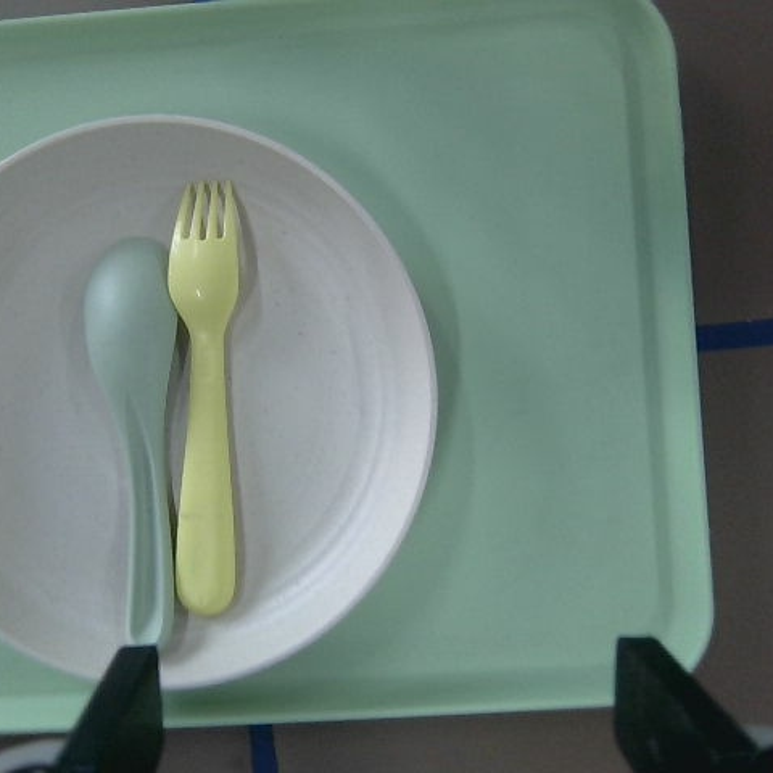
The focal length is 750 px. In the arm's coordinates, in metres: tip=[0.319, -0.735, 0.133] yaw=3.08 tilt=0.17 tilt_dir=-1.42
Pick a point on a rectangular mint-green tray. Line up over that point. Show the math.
Rectangular mint-green tray: pixel (504, 132)
Going straight down, the gripper lands at: (375, 573)
Gap right in the picture ≈ 0.053 m
Gap up in the picture ≈ 0.163 m
Picture right, in the arm's axes = (cos(yaw), sin(yaw)) = (cos(3.08), sin(3.08)) = (-0.998, 0.062)
Picture up, in the arm's axes = (-sin(yaw), cos(yaw)) = (-0.062, -0.998)
Move = gap right × picture right + gap up × picture up = 0.053 × (-0.998, 0.062) + 0.163 × (-0.062, -0.998) = (-0.063, -0.159) m
Target = tip + move = (0.319, -0.735) + (-0.063, -0.159) = (0.256, -0.894) m
Length of the move = √((-0.063)² + (-0.159)²) = 0.171 m
Lined up to begin with (within 0.02 m)? 0.171 ≥ 0.02, so no
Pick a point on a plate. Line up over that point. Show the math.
Plate: pixel (4, 451)
Going straight down, the gripper lands at: (375, 573)
Gap right in the picture ≈ -0.141 m
Gap up in the picture ≈ 0.044 m
Picture right, in the arm's axes = (cos(yaw), sin(yaw)) = (cos(3.08), sin(3.08)) = (-0.998, 0.062)
Picture up, in the arm's axes = (-sin(yaw), cos(yaw)) = (-0.062, -0.998)
Move = gap right × picture right + gap up × picture up = -0.141 × (-0.998, 0.062) + 0.044 × (-0.062, -0.998) = (0.138, -0.053) m
Target = tip + move = (0.319, -0.735) + (0.138, -0.053) = (0.457, -0.788) m
Length of the move = √(0.138² + (-0.053)²) = 0.148 m
Lined up to begin with (within 0.02 m)? 0.148 ≥ 0.02, so no
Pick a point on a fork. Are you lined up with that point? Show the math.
Fork: pixel (203, 250)
Going straight down, the gripper lands at: (375, 573)
Gap right in the picture ≈ -0.059 m
Gap up in the picture ≈ 0.117 m
Picture right, in the arm's axes = (cos(yaw), sin(yaw)) = (cos(3.08), sin(3.08)) = (-0.998, 0.062)
Picture up, in the arm's axes = (-sin(yaw), cos(yaw)) = (-0.062, -0.998)
Move = gap right × picture right + gap up × picture up = -0.059 × (-0.998, 0.062) + 0.117 × (-0.062, -0.998) = (0.052, -0.120) m
Target = tip + move = (0.319, -0.735) + (0.052, -0.120) = (0.371, -0.855) m
Length of the move = √(0.052² + (-0.120)²) = 0.131 m
Lined up (within 0.02 m)? 0.131 ≥ 0.02, so no
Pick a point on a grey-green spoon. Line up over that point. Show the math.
Grey-green spoon: pixel (128, 306)
Going straight down, the gripper lands at: (375, 573)
Gap right in the picture ≈ -0.087 m
Gap up in the picture ≈ 0.097 m
Picture right, in the arm's axes = (cos(yaw), sin(yaw)) = (cos(3.08), sin(3.08)) = (-0.998, 0.062)
Picture up, in the arm's axes = (-sin(yaw), cos(yaw)) = (-0.062, -0.998)
Move = gap right × picture right + gap up × picture up = -0.087 × (-0.998, 0.062) + 0.097 × (-0.062, -0.998) = (0.081, -0.102) m
Target = tip + move = (0.319, -0.735) + (0.081, -0.102) = (0.400, -0.837) m
Length of the move = √(0.081² + (-0.102)²) = 0.130 m
Lined up to begin with (within 0.02 m)? 0.130 ≥ 0.02, so no
